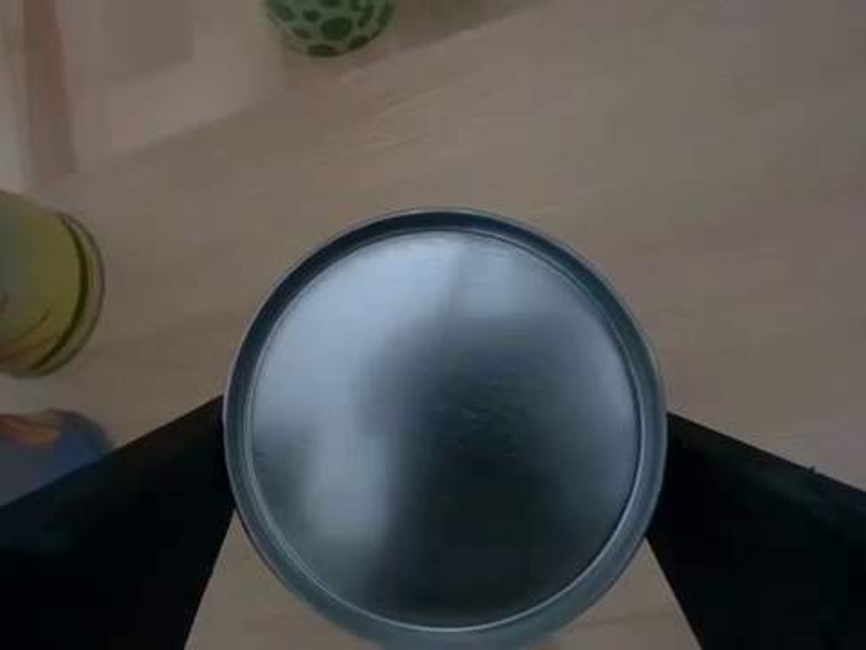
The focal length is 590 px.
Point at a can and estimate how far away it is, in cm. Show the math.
Location: (444, 425)
Edges: (224, 429), (666, 429)
Span in the image = 666 − 224 = 442 px
Physical span ≈ 6.7 cm
Distance = focal length × physical span / span in the image = 590 × 6.7 / 442 = 8.9 cm
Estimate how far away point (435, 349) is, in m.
0.09
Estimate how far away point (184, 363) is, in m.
0.21
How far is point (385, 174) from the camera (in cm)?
20.0
